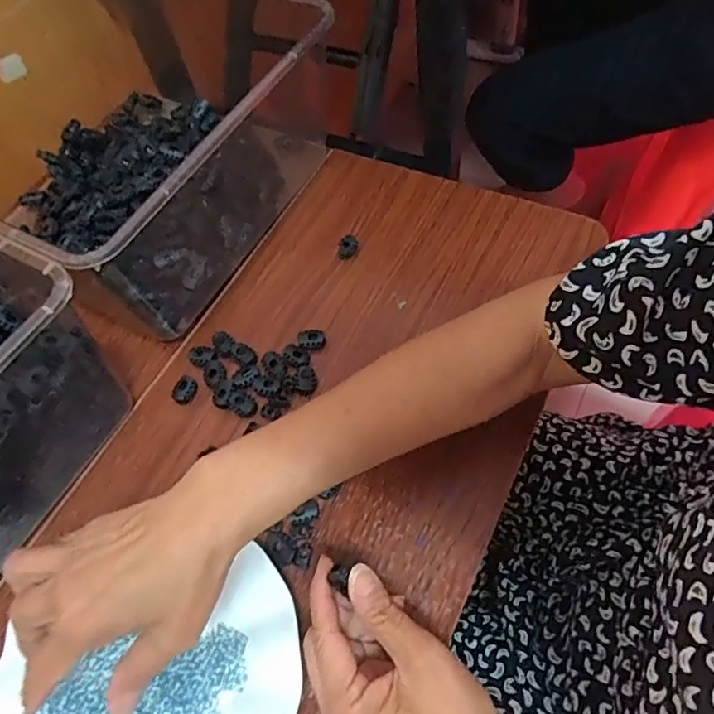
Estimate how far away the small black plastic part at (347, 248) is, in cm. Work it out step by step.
Edges: (347, 234), (347, 259)
Physical span ~ 2.3 cm
Span in pixels = 259 - 234 = 25 px
Focal length ~ 550 px
Distance from the camera = focal length * physical span / span in pixels = 550 * 2.3 / 25 = 50.6 cm
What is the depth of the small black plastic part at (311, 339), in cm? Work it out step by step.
Edges: (296, 340), (326, 340)
Physical span ~ 2.4 cm
Span in pixels = 326 - 296 = 30 px
Distance from the camera = focal length * physical span / span in pixels = 550 * 2.4 / 30 = 44.0 cm
